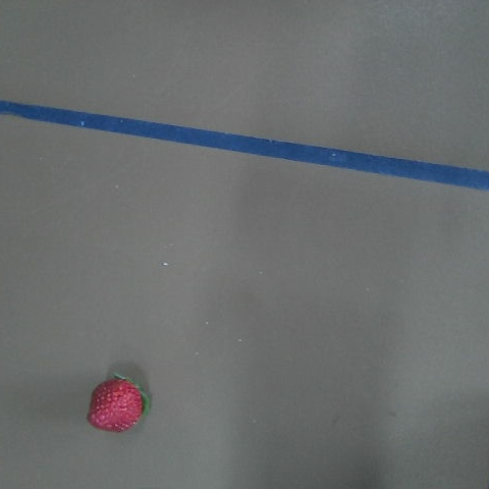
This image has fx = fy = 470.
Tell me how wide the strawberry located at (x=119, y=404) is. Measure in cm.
The true width of the strawberry located at (x=119, y=404) is 3.3 cm.
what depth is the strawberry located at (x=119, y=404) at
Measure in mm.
The distance between the lens and the strawberry located at (x=119, y=404) is 278 mm.
